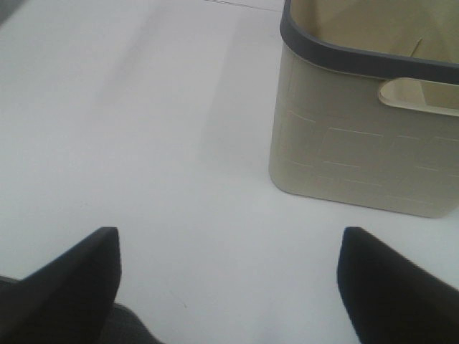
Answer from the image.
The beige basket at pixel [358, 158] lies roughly 26.6 centimetres from the fingertips.
